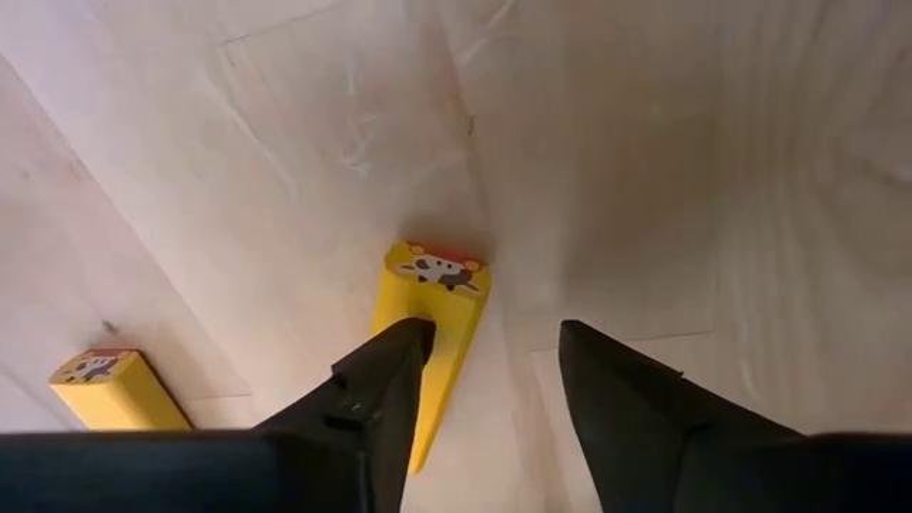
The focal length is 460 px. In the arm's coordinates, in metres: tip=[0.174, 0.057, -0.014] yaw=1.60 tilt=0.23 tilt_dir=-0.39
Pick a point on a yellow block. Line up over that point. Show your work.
Yellow block: at (439, 319)
Going straight down, the gripper lands at: (503, 322)
Gap right in the picture ≈ -0.015 m
Gap up in the picture ≈ 0.008 m
Picture right, in the arm's axes = (cos(yaw), sin(yaw)) = (cos(1.60), sin(1.60)) = (-0.029, 1.000)
Picture up, in the arm's axes = (-sin(yaw), cos(yaw)) = (-1.000, -0.029)
Move = gap right × picture right + gap up × picture up = -0.015 × (-0.029, 1.000) + 0.008 × (-1.000, -0.029) = (-0.008, -0.015) m
Goal = tip + move = (0.174, 0.057) + (-0.008, -0.015) = (0.166, 0.042) m
Distance to move = √((-0.008)² + (-0.015)²) = 0.017 m
Already lined up (within 0.02 m)? 0.017 < 0.02, so yes
